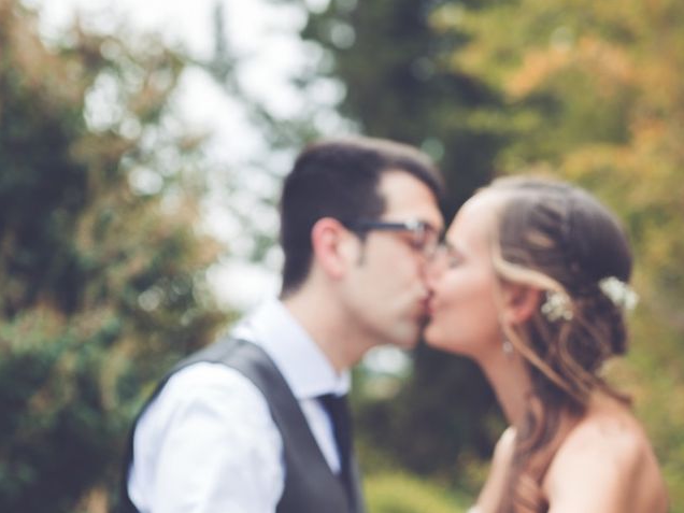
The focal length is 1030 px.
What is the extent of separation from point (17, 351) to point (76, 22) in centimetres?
141

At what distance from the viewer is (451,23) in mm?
8634

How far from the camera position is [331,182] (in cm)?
317

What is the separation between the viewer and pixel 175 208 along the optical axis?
394cm

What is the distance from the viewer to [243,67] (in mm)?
13665

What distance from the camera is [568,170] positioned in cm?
654

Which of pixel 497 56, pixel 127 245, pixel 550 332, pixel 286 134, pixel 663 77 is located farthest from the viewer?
pixel 286 134

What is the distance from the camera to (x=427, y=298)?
308 cm

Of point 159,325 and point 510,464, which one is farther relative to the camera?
point 159,325

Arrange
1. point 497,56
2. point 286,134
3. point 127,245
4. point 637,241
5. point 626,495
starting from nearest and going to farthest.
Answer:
1. point 626,495
2. point 127,245
3. point 637,241
4. point 497,56
5. point 286,134

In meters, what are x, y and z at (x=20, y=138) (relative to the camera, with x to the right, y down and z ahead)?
(-1.19, -0.44, 3.80)

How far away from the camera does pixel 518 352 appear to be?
2.87 meters

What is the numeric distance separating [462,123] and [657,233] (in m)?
6.24

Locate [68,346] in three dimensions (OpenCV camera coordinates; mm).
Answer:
(-936, 309, 3525)

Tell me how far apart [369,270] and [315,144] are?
50 cm

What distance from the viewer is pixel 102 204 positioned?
3.78 metres

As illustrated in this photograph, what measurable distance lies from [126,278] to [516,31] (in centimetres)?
492

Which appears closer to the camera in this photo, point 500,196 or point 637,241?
point 500,196

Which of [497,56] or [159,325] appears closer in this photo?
[159,325]

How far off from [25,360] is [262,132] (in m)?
10.4

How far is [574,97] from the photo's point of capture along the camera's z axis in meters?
7.61

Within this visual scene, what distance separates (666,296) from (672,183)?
67 cm

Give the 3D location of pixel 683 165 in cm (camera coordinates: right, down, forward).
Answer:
(178, -48, 538)
